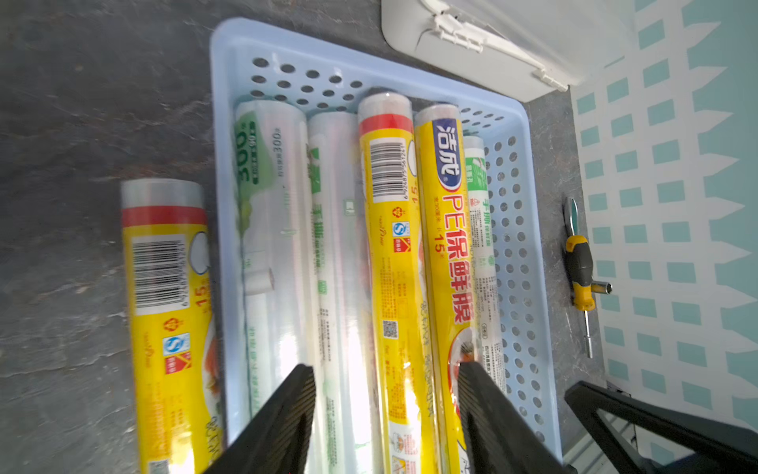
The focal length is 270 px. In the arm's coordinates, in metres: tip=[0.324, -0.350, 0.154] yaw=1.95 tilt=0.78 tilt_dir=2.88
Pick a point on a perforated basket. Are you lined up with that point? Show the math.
Perforated basket: pixel (267, 61)
Where the gripper would land, going straight down: (308, 327)
Error right in the picture ≈ -0.037 m
Error up in the picture ≈ 0.144 m
Picture right, in the arm's axes = (cos(yaw), sin(yaw)) = (cos(1.95), sin(1.95)) = (-0.370, 0.929)
Picture up, in the arm's axes = (-sin(yaw), cos(yaw)) = (-0.929, -0.370)
Move = error right · picture right + error up · picture up = -0.037 · (-0.370, 0.929) + 0.144 · (-0.929, -0.370) = (-0.120, -0.088) m
New position = tip + move = (0.324, -0.350) + (-0.120, -0.088) = (0.204, -0.438) m
Distance to move = √((-0.120)² + (-0.088)²) = 0.149 m
Lined up (within 0.02 m)? 0.149 ≥ 0.02, so no
